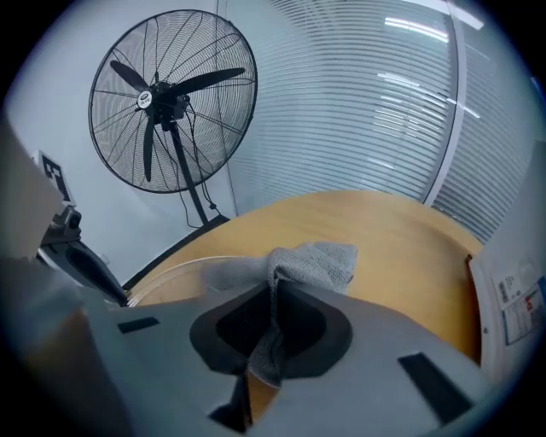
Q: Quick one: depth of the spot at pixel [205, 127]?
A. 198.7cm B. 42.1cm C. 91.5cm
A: B
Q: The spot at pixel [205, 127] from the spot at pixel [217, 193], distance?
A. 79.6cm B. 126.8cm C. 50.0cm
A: C
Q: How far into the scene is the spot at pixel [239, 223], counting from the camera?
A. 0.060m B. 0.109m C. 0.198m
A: C
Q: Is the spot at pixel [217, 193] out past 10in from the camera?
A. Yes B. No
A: A
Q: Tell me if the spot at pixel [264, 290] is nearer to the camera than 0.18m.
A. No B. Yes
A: B
